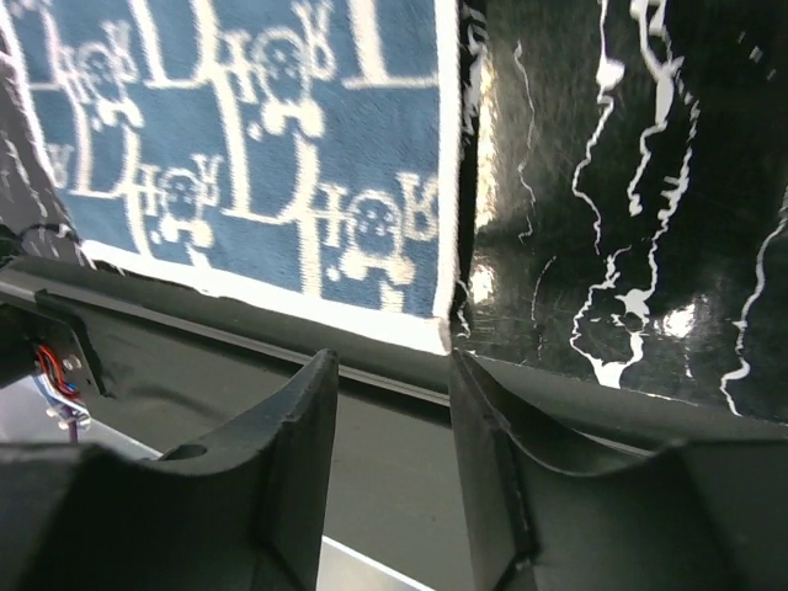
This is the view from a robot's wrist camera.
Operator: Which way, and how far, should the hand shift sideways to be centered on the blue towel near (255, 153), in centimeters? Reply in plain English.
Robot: The TCP must translate sideways to align with the blue towel near (255, 153), by 6.0 centimeters left.
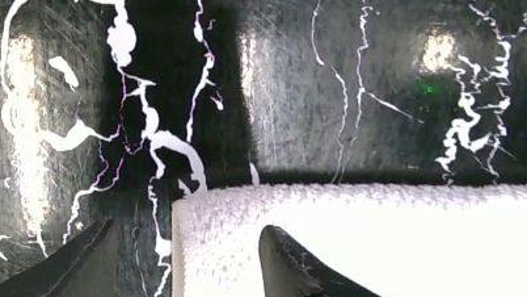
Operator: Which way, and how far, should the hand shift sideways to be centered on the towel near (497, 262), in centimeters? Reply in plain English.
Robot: The TCP must translate sideways to align with the towel near (497, 262), by 11.0 centimeters right.
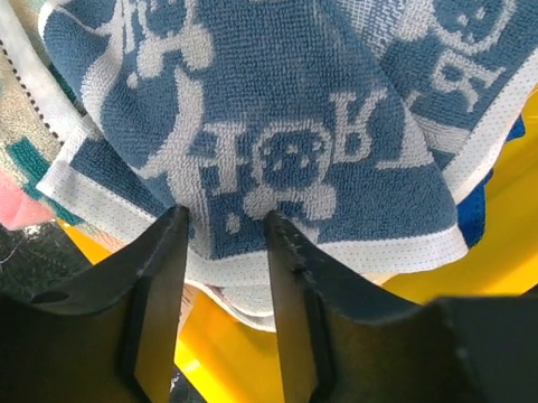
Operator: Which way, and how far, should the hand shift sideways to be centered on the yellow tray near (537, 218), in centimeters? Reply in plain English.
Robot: The TCP must translate sideways to align with the yellow tray near (537, 218), by 13.9 centimeters right.
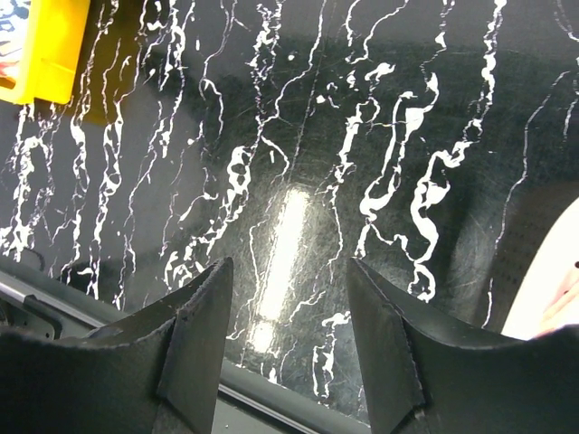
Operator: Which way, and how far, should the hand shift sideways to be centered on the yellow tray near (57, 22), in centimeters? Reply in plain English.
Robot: The TCP must translate sideways to align with the yellow tray near (57, 22), by 24.1 centimeters left.
